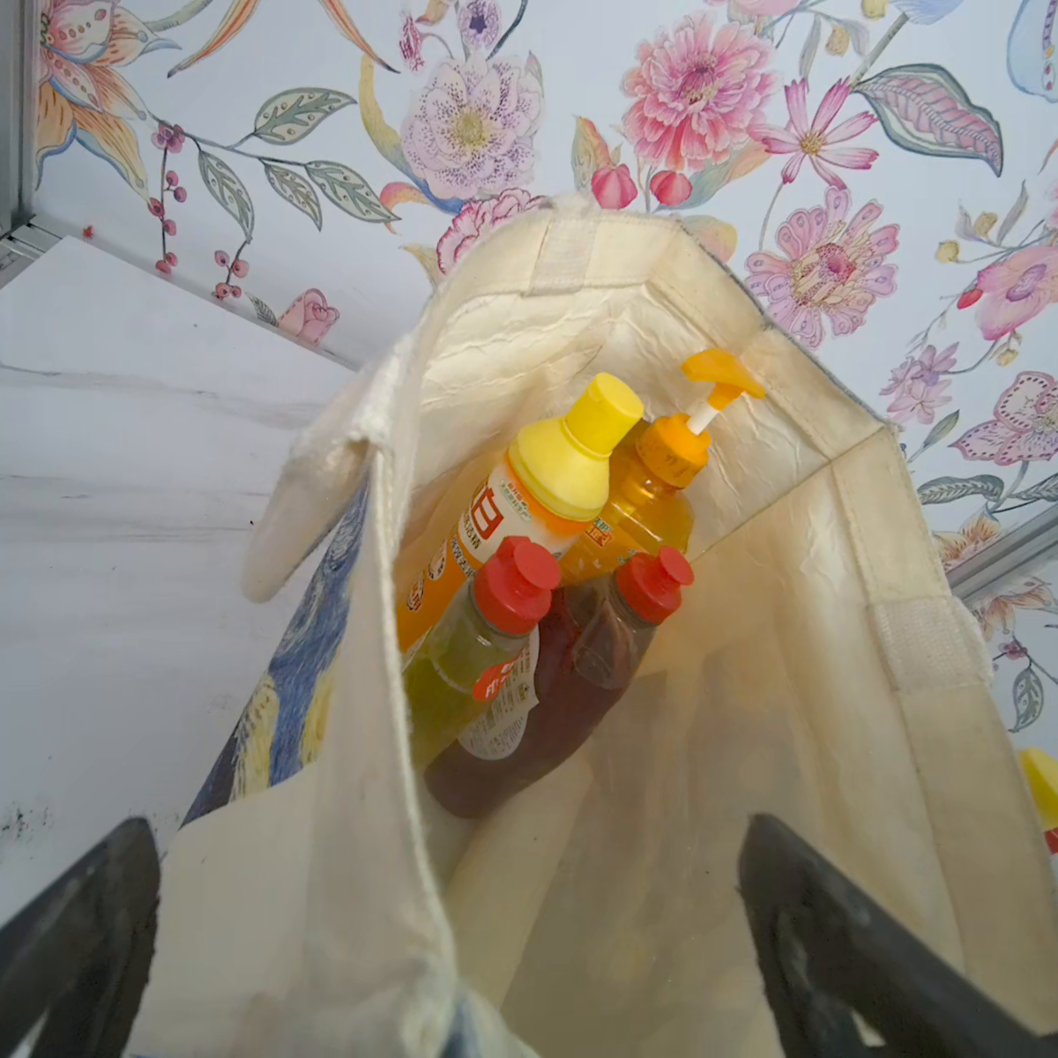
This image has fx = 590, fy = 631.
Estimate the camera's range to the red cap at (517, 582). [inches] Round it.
About 8in.
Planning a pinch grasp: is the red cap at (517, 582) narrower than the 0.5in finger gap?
No.
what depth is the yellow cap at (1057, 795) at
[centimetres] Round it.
About 24cm.
